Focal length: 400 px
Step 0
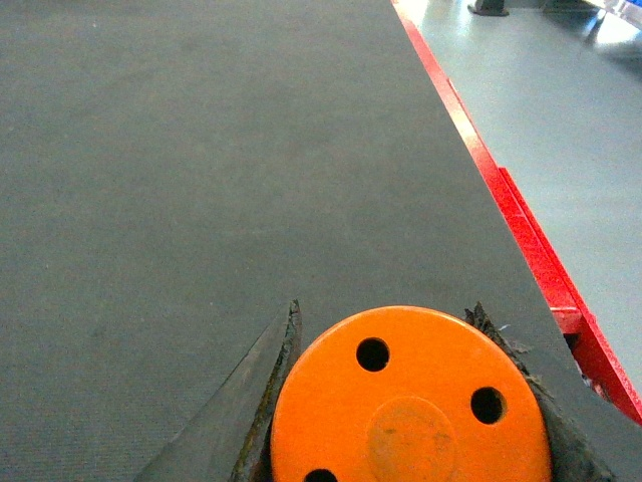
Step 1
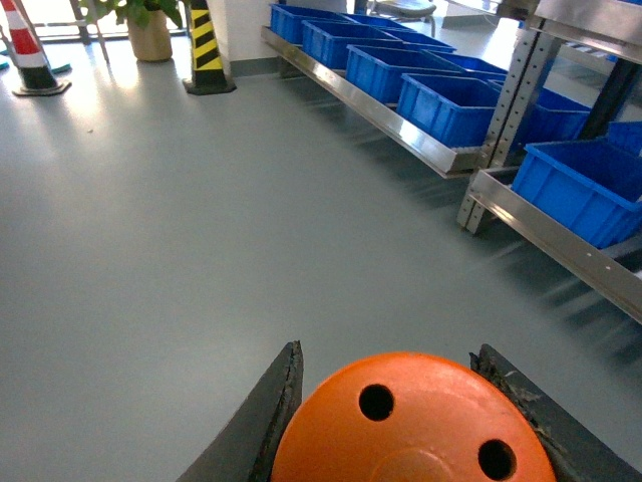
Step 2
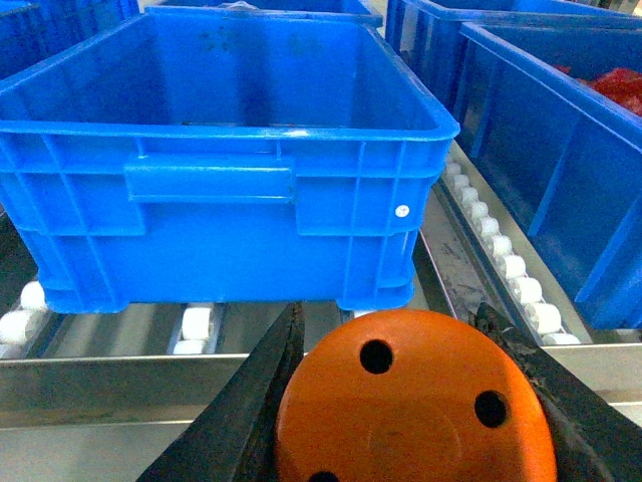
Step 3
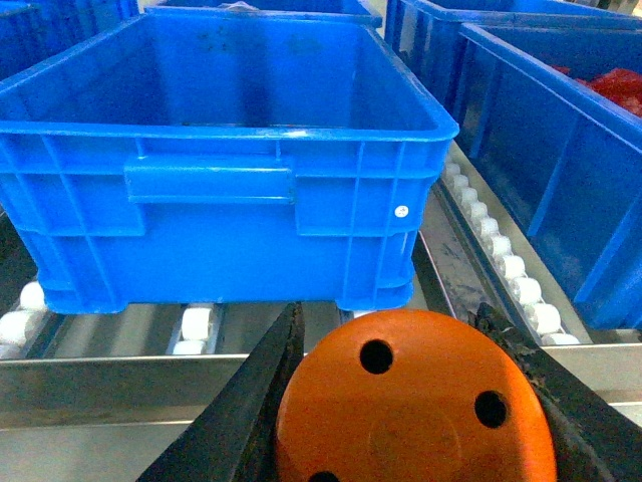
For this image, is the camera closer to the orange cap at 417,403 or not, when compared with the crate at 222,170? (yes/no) Yes
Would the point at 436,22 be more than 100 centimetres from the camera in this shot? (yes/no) No
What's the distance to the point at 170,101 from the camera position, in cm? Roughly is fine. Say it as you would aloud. Sixty-three centimetres
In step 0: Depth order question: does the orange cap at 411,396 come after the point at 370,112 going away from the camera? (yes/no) No
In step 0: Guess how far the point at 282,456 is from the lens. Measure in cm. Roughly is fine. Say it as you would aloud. Seven centimetres
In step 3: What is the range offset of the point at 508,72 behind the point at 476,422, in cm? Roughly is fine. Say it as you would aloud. Forty-three centimetres
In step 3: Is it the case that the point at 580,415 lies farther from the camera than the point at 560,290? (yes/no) No
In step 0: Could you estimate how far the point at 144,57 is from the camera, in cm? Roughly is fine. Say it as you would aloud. Sixty-eight centimetres
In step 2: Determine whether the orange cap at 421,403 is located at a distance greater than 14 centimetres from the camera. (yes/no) No
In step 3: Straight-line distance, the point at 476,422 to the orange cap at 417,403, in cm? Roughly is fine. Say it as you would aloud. One centimetre
